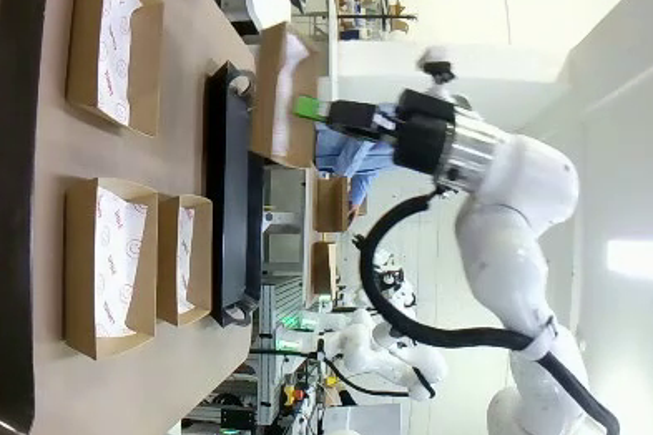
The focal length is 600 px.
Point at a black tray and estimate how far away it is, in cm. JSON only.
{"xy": [233, 168], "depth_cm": 91.8}
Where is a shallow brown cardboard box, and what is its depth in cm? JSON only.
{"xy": [200, 284], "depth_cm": 78.2}
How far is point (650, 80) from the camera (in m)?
2.574
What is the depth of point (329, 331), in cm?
320.5
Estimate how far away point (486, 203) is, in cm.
66.4
